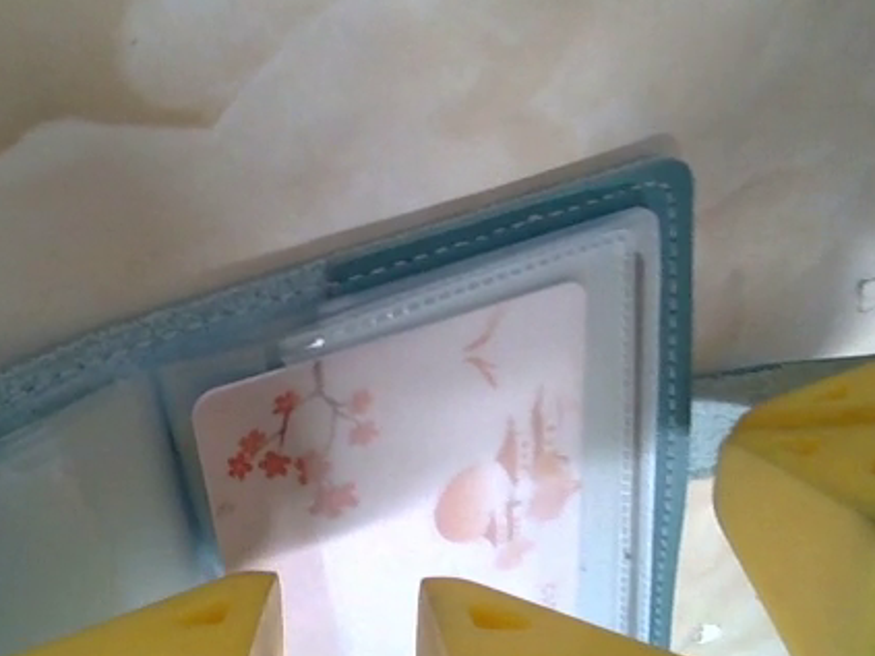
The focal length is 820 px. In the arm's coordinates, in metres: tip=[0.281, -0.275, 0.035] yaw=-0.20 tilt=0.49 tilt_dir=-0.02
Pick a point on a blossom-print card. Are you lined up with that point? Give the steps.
Blossom-print card: pixel (387, 464)
Where the gripper would land: (297, 542)
Gap right in the picture ≈ 0.014 m
Gap up in the picture ≈ 0.009 m
Picture right, in the arm's axes = (cos(yaw), sin(yaw)) = (cos(-0.20), sin(-0.20)) = (0.980, -0.199)
Picture up, in the arm's axes = (-sin(yaw), cos(yaw)) = (0.199, 0.980)
Move = gap right · picture right + gap up · picture up = 0.014 · (0.980, -0.199) + 0.009 · (0.199, 0.980) = (0.016, 0.006) m
Target = tip + move = (0.281, -0.275) + (0.016, 0.006) = (0.297, -0.269) m
Length of the move = √(0.016² + 0.006²) = 0.017 m
Lined up (within 0.02 m)? 0.017 < 0.02, so yes
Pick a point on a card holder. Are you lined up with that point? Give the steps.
Card holder: pixel (23, 508)
Where the gripper would land: (297, 542)
Gap right in the picture ≈ -0.031 m
Gap up in the picture ≈ 0.013 m
Picture right, in the arm's axes = (cos(yaw), sin(yaw)) = (cos(-0.20), sin(-0.20)) = (0.980, -0.199)
Picture up, in the arm's axes = (-sin(yaw), cos(yaw)) = (0.199, 0.980)
Move = gap right · picture right + gap up · picture up = -0.031 · (0.980, -0.199) + 0.013 · (0.199, 0.980) = (-0.028, 0.019) m
Target = tip + move = (0.281, -0.275) + (-0.028, 0.019) = (0.253, -0.256) m
Length of the move = √((-0.028)² + 0.019²) = 0.034 m
Lined up (within 0.02 m)? 0.034 ≥ 0.02, so no
